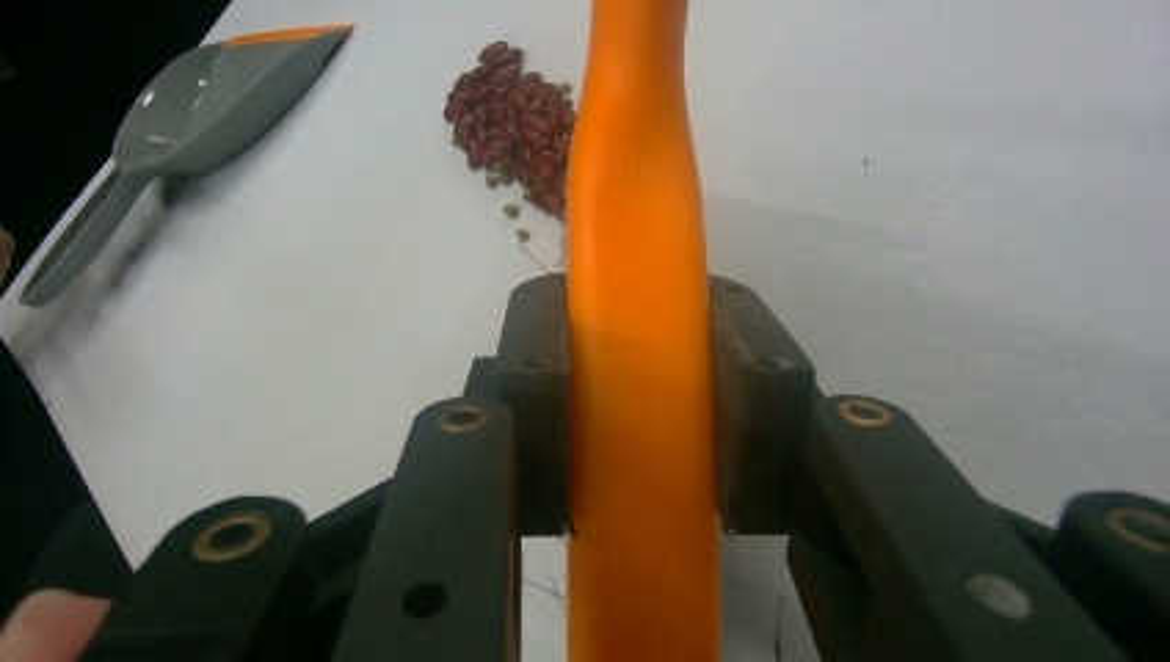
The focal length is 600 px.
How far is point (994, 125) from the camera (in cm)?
16.5
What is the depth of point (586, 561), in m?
0.088
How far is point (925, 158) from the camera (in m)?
0.170
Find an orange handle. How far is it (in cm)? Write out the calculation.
Position in the image: (644, 544)
Endpoints: (572, 331), (707, 331)
Size in the image = 707 - 572 = 135 px
True size ~ 2.1 cm
Depth = focal length * true size / size in the image = 600 * 2.1 / 135 = 9.3 cm
